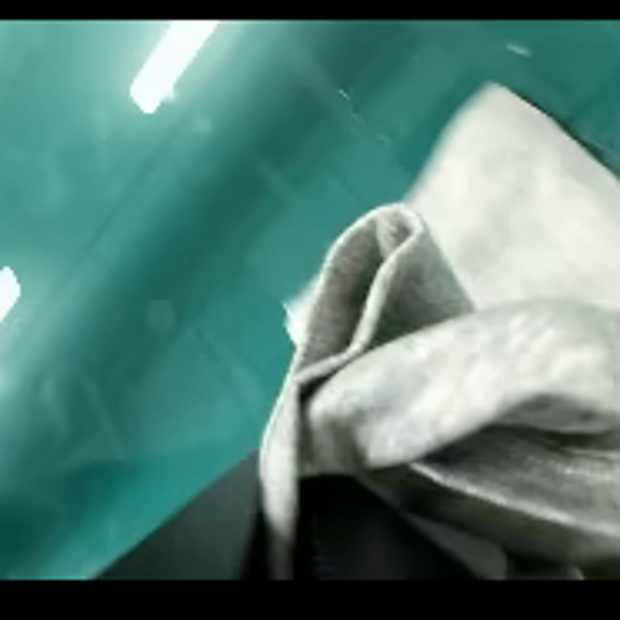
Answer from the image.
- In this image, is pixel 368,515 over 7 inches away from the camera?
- no
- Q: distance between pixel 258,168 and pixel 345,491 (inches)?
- 11.8 inches
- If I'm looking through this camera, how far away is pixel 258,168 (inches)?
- 16.2 inches
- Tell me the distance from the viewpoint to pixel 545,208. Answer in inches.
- 12.7 inches
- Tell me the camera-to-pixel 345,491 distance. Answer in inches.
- 5.3 inches
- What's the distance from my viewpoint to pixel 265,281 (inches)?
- 15.9 inches
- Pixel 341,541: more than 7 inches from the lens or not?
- no
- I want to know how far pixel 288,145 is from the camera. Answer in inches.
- 15.9 inches
